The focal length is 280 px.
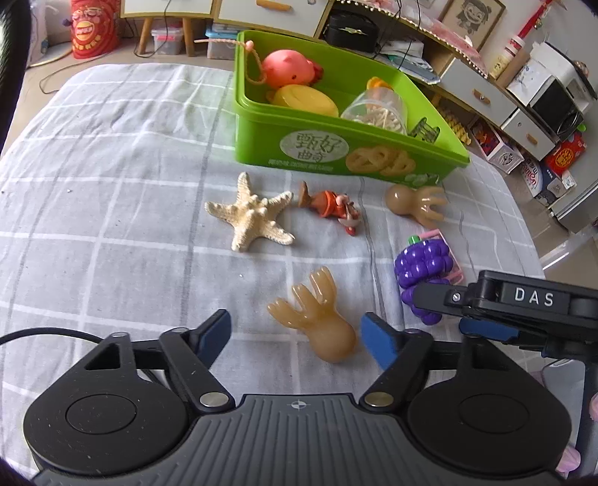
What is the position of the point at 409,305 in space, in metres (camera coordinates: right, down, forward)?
(0.086, 0.041, 0.201)

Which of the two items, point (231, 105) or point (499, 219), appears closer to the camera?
point (231, 105)

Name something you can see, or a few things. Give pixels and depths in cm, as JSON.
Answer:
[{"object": "pink pig-like toy", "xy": [290, 71], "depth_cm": 25.2}, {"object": "grey checked cloth", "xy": [112, 187], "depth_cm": 18.2}, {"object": "green plastic biscuit tub", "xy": [336, 150], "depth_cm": 22.5}, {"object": "cream knobbly starfish", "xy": [254, 215], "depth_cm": 19.1}, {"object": "translucent amber rubbery squid-shaped toy", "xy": [318, 318], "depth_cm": 16.3}, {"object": "small orange-red cartoon figurine", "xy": [333, 206], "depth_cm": 21.3}]

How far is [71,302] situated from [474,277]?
0.36 m

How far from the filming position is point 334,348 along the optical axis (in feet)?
0.52

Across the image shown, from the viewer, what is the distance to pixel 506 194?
0.41 metres

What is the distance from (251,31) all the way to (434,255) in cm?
32.0

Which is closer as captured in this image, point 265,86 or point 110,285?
point 110,285

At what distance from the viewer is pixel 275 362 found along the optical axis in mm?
161

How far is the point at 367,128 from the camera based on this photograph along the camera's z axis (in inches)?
7.93

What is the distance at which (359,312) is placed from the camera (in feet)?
0.64

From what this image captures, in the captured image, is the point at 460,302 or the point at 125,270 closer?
the point at 460,302

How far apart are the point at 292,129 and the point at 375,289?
13.7 centimetres

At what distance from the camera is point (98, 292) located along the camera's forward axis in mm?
146

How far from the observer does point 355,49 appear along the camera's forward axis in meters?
0.80

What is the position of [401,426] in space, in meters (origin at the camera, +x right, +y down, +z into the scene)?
(0.023, 0.038, 0.050)

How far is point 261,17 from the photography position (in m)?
0.71

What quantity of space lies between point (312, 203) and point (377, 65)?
10.72 inches
